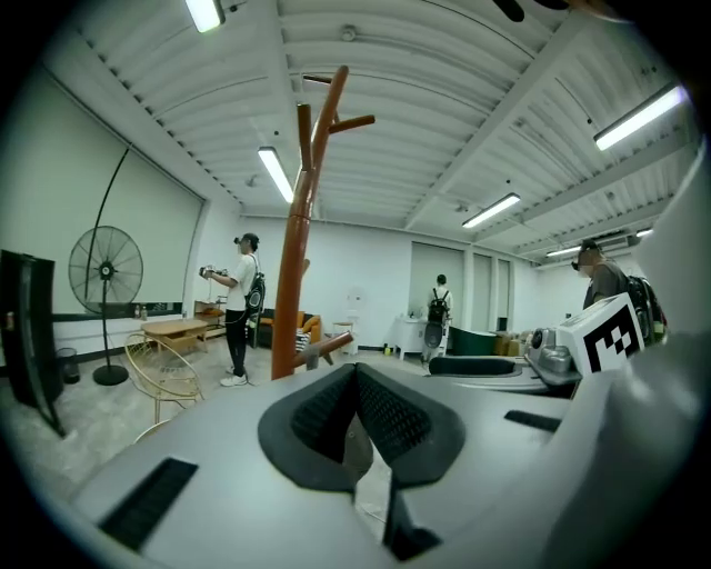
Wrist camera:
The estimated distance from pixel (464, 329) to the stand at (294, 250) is 5.36 meters.
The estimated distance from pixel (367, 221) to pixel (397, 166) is 1.96 meters.
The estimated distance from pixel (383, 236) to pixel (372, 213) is 0.68 meters.
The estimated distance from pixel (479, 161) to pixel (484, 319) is 4.54 meters.
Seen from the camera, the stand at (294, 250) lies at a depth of 0.26 meters.
